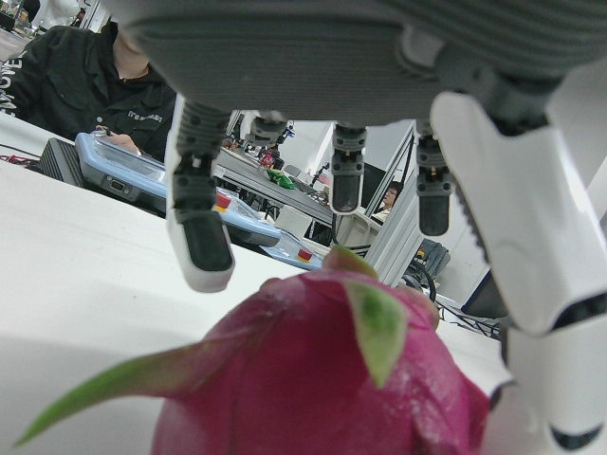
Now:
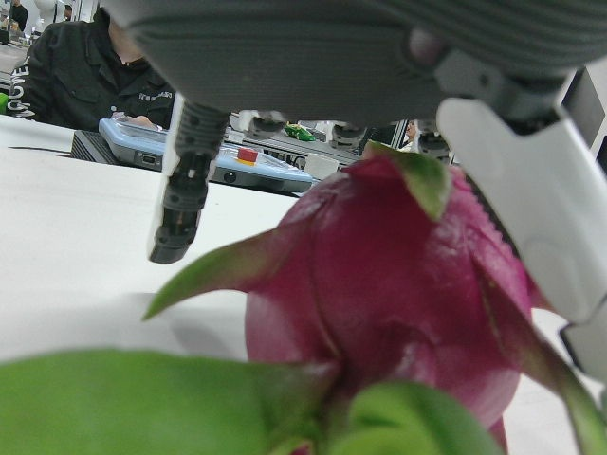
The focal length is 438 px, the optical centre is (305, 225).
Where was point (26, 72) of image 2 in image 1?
[18, 65]
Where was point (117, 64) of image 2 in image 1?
[113, 78]
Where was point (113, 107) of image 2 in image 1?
[99, 118]
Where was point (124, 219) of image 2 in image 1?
[69, 253]
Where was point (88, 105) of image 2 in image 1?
[74, 111]
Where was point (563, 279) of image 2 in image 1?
out of view
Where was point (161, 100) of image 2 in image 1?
[150, 122]
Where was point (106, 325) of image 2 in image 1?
[6, 389]
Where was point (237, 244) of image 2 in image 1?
[158, 359]
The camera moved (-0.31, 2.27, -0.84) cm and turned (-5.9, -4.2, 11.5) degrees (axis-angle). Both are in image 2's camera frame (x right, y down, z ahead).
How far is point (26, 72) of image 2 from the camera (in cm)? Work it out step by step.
Match in image 1: (18, 65)
Lens distortion: small
With the camera's turn undone = (18, 65) rotated by (5.9, 4.2, -11.5) degrees = (23, 79)
Disparity in y = 79 - 72 = 7 px, too small to triangulate
Estimated depth ≈ 123.2 cm
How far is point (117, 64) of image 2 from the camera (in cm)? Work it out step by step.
Match in image 1: (113, 78)
Lens distortion: small
With the camera's turn undone = (113, 78) rotated by (5.9, 4.2, -11.5) degrees = (114, 71)
Disparity in y = 71 - 64 = 7 px, too small to triangulate
Estimated depth ≈ 132.3 cm
